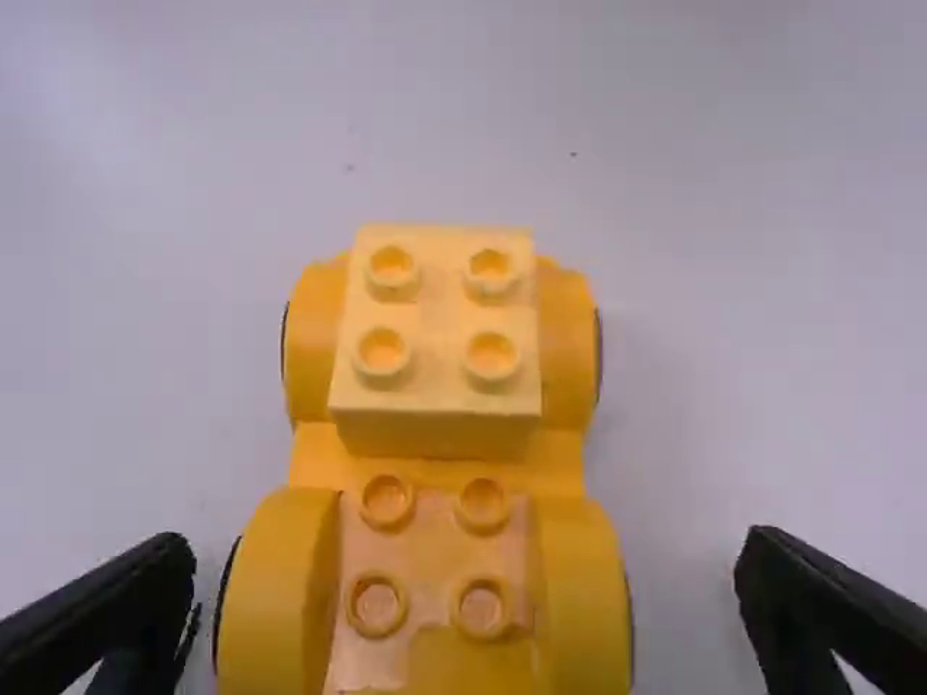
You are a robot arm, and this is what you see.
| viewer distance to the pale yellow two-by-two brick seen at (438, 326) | 4 in. |
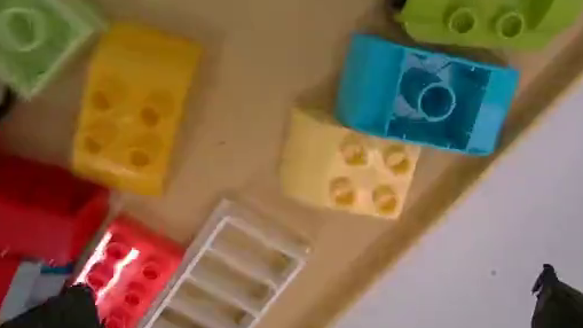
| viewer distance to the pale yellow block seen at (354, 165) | 6 in. |
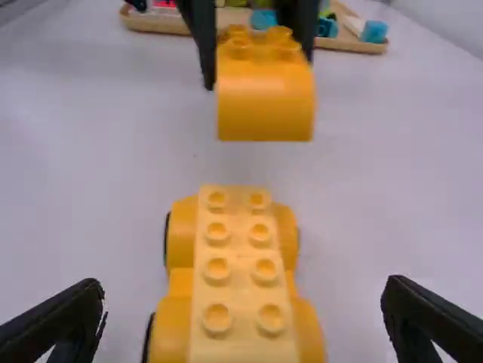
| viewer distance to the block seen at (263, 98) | 4 in. |
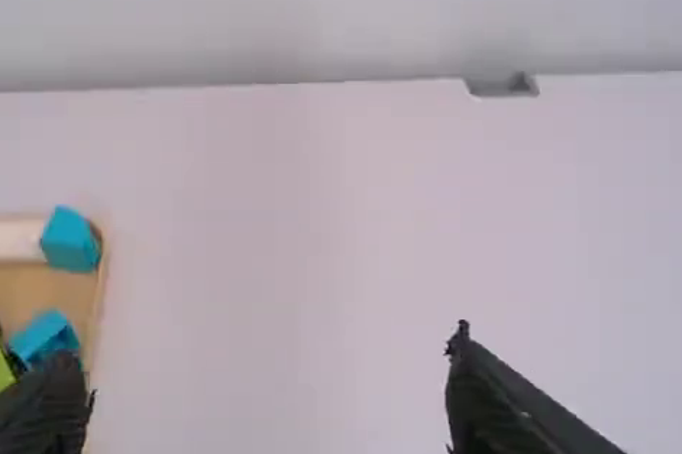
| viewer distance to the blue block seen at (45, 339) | 13 in. |
